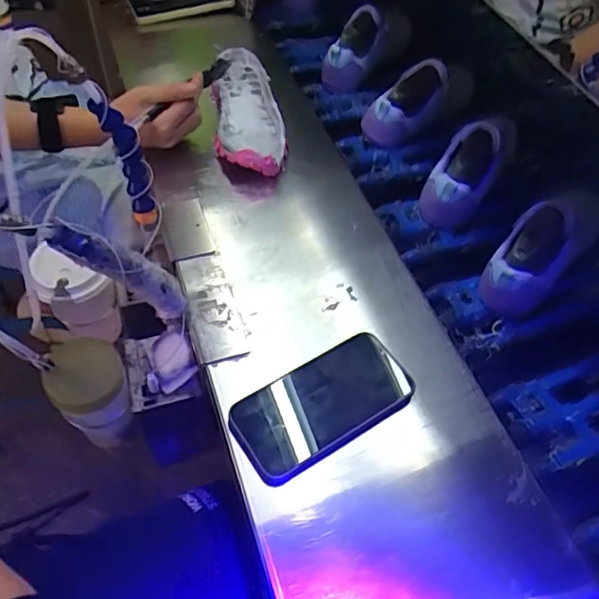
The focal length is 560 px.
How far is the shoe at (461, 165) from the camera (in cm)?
69.5
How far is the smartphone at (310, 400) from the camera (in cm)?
50.1
